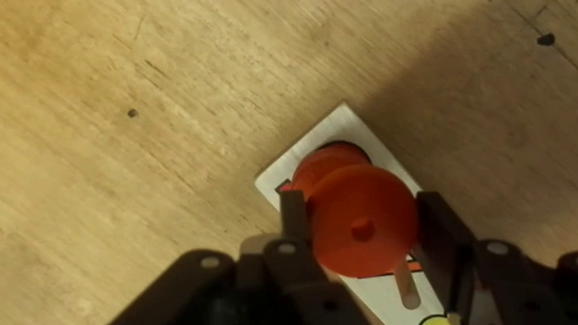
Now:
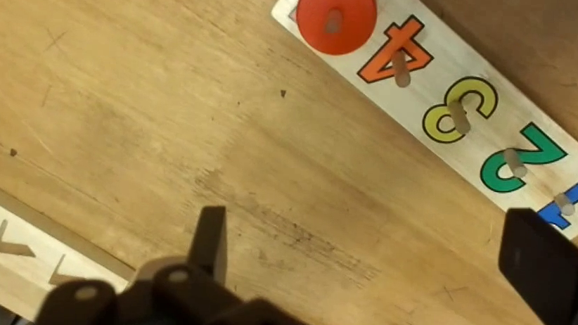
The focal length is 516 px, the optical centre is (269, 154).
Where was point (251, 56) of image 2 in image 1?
[219, 220]
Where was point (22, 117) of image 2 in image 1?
out of view
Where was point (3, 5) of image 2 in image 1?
out of view
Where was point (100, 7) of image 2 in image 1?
[46, 137]
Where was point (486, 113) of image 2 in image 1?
out of view
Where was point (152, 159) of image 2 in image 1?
[77, 320]
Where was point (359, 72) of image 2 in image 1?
hidden
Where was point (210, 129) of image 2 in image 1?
hidden
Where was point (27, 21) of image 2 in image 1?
out of view
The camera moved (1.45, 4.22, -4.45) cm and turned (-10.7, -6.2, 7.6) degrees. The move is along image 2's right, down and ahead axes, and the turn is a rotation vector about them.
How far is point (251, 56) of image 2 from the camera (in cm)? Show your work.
Same point in image 1: (219, 220)
Lens distortion: small
Corrected for the turn = (219, 220) rotated by (10.7, 6.2, -7.6) degrees = (278, 126)
Shift in y = 126 − 56 = 70 px
Pixels from centre = 126 − 154 = -28 px
Depth = (focal length × move down − pixels from centre × move ahead) / shift = (516 × 4.22 − (-28) × (-4.45)) / 70 = (2177.52 − 124.6) / 70 = 2052.92 / 70 = 29.3 cm
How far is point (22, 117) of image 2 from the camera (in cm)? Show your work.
Same point in image 1: out of view, so can't triangulate
Estimated depth ≈ 34.2 cm
